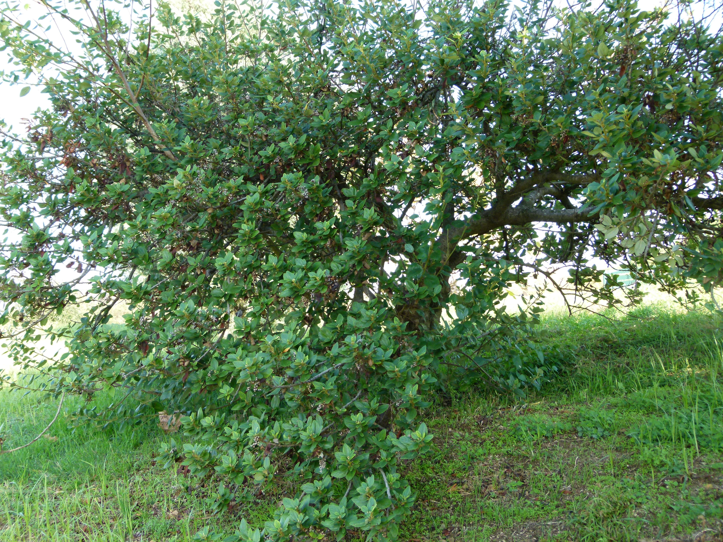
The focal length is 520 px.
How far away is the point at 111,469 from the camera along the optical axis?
3.55 meters

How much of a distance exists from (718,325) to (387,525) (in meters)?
3.59

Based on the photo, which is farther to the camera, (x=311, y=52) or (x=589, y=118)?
(x=311, y=52)

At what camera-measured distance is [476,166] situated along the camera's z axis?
348 cm

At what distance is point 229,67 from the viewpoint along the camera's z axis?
3732 millimetres

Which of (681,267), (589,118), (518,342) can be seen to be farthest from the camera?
(518,342)

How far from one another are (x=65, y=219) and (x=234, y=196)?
1.41 m

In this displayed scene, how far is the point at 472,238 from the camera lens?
4.20 metres

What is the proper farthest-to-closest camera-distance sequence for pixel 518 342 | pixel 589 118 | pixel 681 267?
pixel 518 342 → pixel 681 267 → pixel 589 118

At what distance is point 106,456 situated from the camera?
3721 millimetres

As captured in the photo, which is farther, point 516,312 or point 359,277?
point 516,312

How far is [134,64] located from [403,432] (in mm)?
3230

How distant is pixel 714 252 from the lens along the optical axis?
254cm

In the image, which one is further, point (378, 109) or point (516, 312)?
point (516, 312)

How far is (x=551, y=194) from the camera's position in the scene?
415cm

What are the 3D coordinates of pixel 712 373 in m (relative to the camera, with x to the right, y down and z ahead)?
(2.27, 0.66, 3.35)

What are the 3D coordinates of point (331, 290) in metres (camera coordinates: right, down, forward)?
(-0.17, 0.11, 2.90)

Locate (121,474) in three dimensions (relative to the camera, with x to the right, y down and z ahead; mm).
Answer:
(-1631, 1382, 3516)

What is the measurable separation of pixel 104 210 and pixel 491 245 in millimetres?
3065

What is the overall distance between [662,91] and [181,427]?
356cm

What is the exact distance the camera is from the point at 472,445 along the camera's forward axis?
3357mm

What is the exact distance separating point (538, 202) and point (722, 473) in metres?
2.37

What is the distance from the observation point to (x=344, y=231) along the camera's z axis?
312 cm
